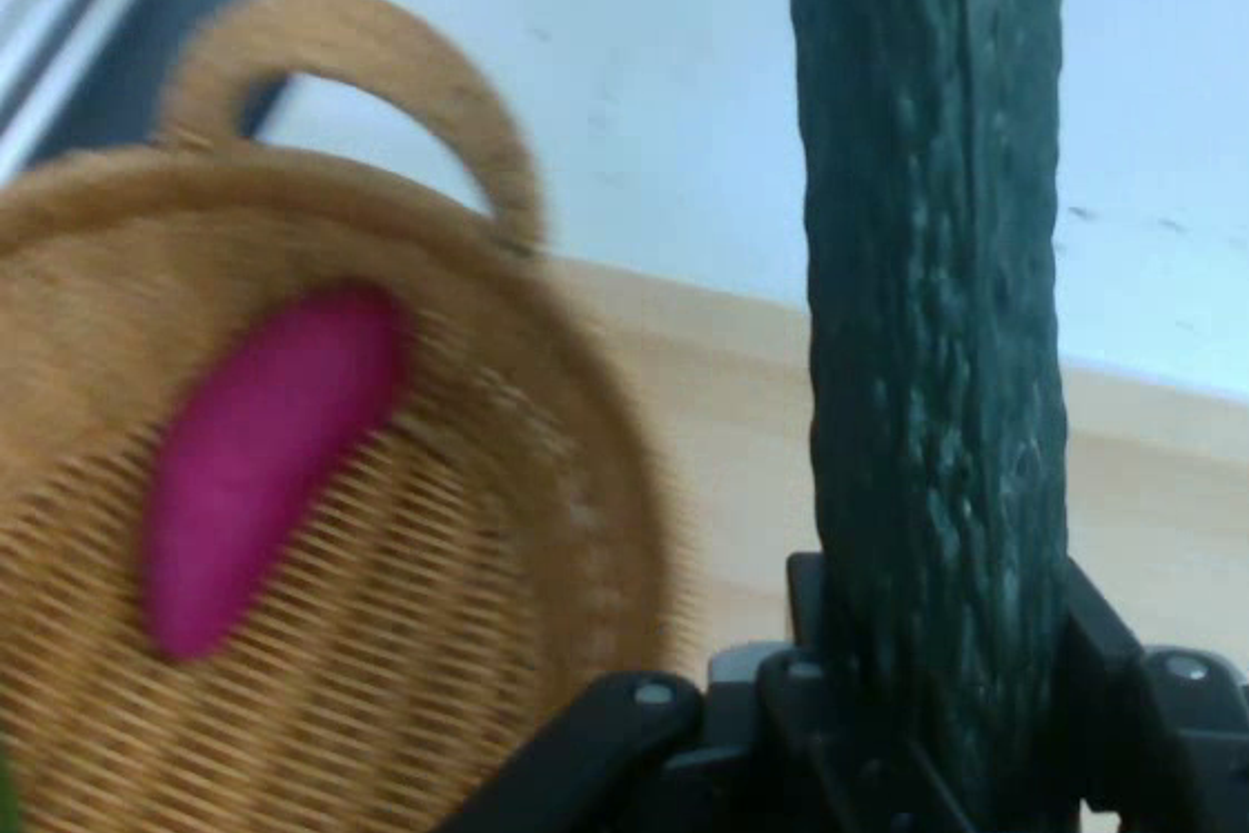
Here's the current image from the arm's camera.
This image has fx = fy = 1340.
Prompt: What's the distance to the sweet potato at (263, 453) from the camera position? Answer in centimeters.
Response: 36.0 cm

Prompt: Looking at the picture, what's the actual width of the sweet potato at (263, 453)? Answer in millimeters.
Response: 43 mm

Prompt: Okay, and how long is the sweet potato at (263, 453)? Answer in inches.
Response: 4.1 in

